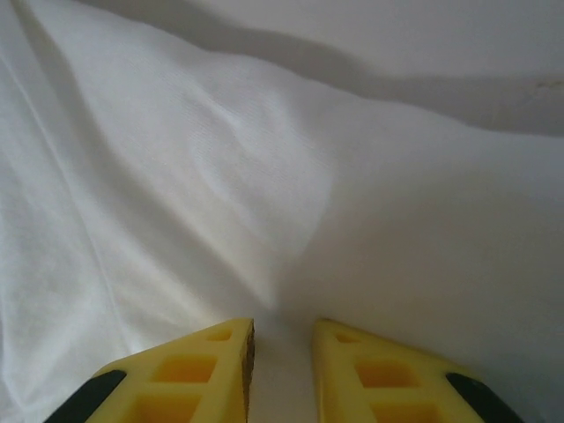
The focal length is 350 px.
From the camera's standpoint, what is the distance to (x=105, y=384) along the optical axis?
0.195 feet

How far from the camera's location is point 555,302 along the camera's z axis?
60 millimetres

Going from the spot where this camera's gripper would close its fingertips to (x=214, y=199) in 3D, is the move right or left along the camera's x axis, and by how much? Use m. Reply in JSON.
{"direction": "left", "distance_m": 0.020}

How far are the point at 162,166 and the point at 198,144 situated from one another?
0.02 m

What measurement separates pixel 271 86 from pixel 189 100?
29 millimetres

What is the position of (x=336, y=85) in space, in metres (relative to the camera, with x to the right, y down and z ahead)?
(0.013, -0.029, 0.078)

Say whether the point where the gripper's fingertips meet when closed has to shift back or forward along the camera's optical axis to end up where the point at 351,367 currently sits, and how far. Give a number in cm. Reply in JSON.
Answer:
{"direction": "back", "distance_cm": 2.8}

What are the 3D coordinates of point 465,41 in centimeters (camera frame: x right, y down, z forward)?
(3.4, -3.1, 6.3)

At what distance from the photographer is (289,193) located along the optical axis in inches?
3.38

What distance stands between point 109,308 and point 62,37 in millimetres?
107

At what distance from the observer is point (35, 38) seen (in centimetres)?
14.3

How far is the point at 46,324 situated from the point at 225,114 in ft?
0.43

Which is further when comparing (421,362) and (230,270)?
(230,270)

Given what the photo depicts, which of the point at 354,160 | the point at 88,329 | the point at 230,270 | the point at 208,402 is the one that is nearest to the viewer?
the point at 208,402

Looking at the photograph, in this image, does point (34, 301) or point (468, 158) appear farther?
point (34, 301)

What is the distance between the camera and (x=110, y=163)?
0.12 m

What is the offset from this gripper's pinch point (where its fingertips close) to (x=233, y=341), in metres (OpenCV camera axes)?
(-0.012, -0.005, -0.018)

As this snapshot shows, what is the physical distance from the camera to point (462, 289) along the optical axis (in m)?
0.07

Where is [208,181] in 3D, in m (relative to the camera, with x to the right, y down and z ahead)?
(-0.020, -0.008, 0.099)

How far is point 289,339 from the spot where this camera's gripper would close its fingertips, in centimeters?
0.2

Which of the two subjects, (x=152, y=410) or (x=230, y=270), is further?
(x=230, y=270)

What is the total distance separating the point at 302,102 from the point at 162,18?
5.7 cm

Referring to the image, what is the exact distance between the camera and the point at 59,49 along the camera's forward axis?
136mm

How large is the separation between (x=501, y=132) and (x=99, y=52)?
0.13 metres

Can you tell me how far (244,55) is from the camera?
0.09 metres

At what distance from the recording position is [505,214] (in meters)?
0.06

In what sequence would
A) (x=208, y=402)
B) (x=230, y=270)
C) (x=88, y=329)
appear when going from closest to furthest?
(x=208, y=402) → (x=230, y=270) → (x=88, y=329)
